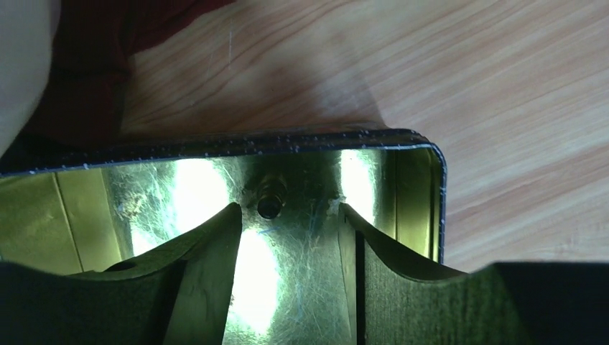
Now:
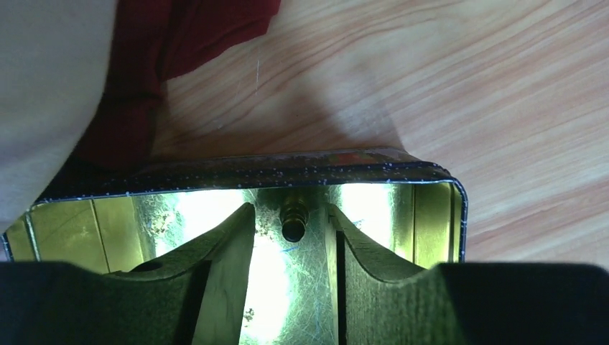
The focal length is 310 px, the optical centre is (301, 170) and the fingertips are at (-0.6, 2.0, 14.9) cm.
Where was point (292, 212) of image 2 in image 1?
[269, 189]
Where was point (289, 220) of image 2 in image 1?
[265, 196]
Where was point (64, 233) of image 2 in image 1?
[26, 219]
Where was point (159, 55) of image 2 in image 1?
[124, 26]
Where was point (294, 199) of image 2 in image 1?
[272, 177]
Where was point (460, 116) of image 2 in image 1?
[441, 89]
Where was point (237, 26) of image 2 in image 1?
out of view
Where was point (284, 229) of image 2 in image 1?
[260, 207]
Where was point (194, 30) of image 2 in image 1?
out of view
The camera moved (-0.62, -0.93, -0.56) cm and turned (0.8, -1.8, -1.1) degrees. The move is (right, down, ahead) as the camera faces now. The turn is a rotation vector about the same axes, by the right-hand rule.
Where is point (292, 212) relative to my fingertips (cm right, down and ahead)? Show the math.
Match in image 1: (269, 189)
Lens distortion: small
Without the rotation = (269, 189) rotated by (-0.8, 1.8, 1.1) degrees = (278, 193)
Parallax in y = 193 - 212 = -19 px
Pixels from centre = 193 - 170 = 23 px
Depth = (focal length * move down - pixels from centre * move ahead) / parallax = (310 * (-0.93) - 23 * (-0.56)) / (-19) = (-288.3 - (-12.88)) / (-19) = -275.42 / (-19) = 14.5 cm
Right of the camera = (x - centre x) * depth / focal length = (292 - 301) * 14.5 / 310 = -0.4 cm
Down from the camera = (y - centre y) * depth / focal length = (212 - 170) * 14.5 / 310 = 2.0 cm
Offset = (right, down, depth) - fingertips = (-0.4, 2.0, 14.5) - (-0.6, 2.0, 14.9) = (0.2, 0.0, -0.4) cm
Between the fingers? yes
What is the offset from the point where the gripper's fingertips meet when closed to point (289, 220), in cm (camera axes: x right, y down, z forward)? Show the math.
Match in image 1: (265, 196)
Lens distortion: small
Without the rotation = (265, 196) rotated by (-0.8, 1.8, 1.1) degrees = (274, 200)
Parallax in y = 200 - 220 = -20 px
Pixels from centre = 200 - 170 = 30 px
Depth = (focal length * move down - pixels from centre * move ahead) / parallax = (310 * (-0.93) - 30 * (-0.56)) / (-20) = (-288.3 - (-16.8)) / (-20) = -271.5 / (-20) = 13.6 cm
Right of the camera = (x - centre x) * depth / focal length = (289 - 301) * 13.6 / 310 = -0.5 cm
Down from the camera = (y - centre y) * depth / focal length = (220 - 170) * 13.6 / 310 = 2.2 cm
Offset = (right, down, depth) - fingertips = (-0.5, 2.2, 13.6) - (-0.6, 2.0, 14.9) = (0.1, 0.2, -1.3) cm
Between the fingers? yes
